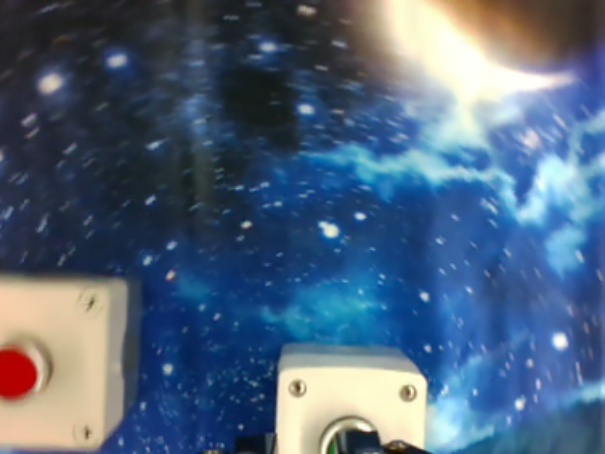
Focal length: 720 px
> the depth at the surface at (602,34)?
40.9 cm
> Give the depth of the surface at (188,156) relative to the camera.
40.5 cm
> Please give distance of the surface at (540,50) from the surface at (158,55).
21.1 cm
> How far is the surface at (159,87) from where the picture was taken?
40.3 cm
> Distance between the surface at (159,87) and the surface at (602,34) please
24.8 cm
